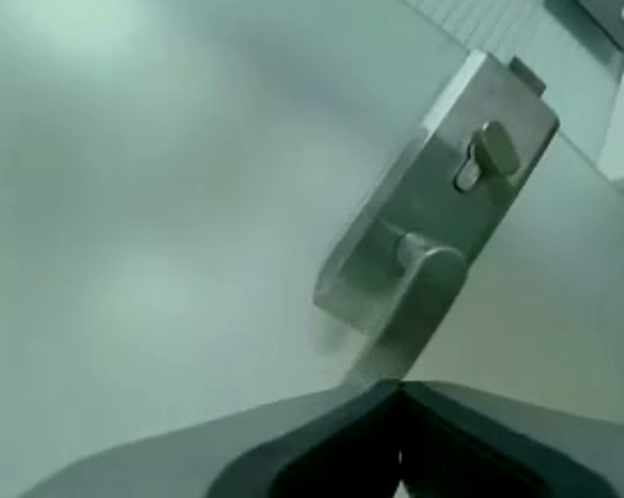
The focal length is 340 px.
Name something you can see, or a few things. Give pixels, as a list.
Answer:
- door handle [411,260]

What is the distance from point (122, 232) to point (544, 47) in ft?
2.118

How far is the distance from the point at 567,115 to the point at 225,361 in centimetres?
58.4

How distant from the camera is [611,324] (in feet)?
1.328

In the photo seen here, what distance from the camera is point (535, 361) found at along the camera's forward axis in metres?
0.394

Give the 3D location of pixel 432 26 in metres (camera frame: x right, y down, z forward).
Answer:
(0.152, -0.303, 0.393)

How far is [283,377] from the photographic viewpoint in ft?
1.153

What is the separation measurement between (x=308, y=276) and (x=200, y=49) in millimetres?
276

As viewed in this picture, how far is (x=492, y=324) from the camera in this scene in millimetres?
388

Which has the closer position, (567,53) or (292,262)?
(292,262)

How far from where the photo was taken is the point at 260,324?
35.1cm

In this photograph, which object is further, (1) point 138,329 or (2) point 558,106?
(2) point 558,106

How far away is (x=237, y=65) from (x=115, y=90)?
0.133m

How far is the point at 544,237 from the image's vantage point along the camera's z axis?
1.276 feet

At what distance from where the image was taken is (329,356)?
360mm

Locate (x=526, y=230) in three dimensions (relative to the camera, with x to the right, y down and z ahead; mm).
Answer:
(273, -20, 387)

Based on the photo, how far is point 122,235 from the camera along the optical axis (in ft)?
1.099
